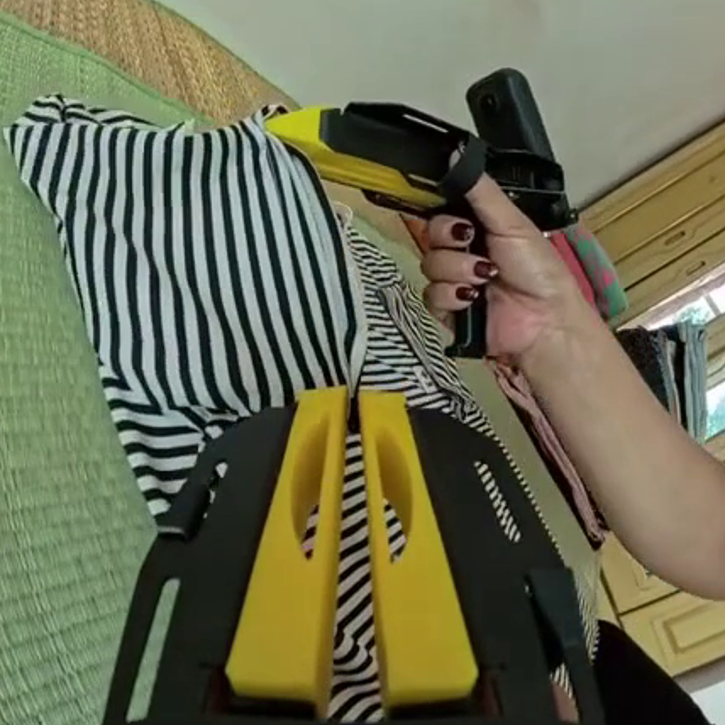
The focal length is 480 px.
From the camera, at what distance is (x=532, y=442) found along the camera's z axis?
1077 mm

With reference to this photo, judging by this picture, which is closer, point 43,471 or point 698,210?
point 43,471

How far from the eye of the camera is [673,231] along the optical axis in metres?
1.781

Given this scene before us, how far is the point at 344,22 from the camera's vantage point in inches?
31.45

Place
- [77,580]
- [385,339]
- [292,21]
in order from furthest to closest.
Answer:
[292,21]
[385,339]
[77,580]

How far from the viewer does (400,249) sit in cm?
94.6

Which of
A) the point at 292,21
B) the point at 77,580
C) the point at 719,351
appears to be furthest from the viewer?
the point at 719,351

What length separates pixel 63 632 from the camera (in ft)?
0.496

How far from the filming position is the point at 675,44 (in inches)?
44.89

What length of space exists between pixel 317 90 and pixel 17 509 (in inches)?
39.49

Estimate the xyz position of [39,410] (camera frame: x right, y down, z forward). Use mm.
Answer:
(-156, 20, 198)

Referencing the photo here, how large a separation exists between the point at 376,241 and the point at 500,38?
2.105 feet

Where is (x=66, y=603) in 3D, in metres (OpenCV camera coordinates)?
(-0.125, 0.099, 0.160)

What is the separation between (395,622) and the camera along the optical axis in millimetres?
67

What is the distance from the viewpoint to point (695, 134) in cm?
175.6

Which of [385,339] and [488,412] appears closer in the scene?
[385,339]

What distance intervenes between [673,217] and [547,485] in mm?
1540

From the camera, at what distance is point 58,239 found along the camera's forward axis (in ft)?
0.854

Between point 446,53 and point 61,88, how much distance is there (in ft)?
2.957

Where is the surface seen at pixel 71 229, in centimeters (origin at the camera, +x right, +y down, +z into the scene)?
(-17.6, -8.5, 25.5)

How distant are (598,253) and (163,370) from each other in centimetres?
158.5

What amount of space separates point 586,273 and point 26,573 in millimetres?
1694

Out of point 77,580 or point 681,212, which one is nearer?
point 77,580
